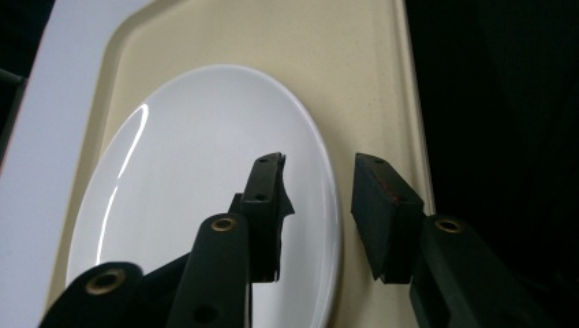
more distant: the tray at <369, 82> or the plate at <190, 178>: The plate.
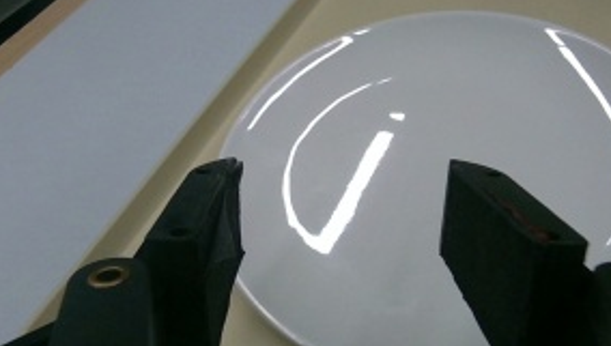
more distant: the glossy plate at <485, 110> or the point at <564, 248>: The glossy plate at <485, 110>.
